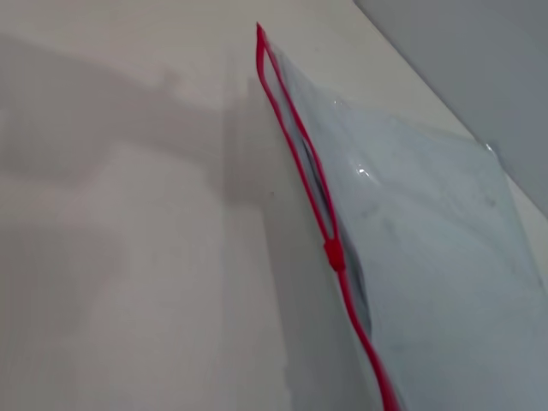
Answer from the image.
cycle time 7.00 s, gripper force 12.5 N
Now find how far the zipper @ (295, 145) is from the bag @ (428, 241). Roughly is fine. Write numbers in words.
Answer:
Eleven centimetres
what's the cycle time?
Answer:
7.00 s
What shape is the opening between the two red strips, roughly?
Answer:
long narrow V
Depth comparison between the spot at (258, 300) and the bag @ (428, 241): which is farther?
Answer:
The bag @ (428, 241)
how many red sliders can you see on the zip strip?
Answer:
just one
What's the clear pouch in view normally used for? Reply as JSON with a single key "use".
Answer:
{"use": "holding and storing small items"}
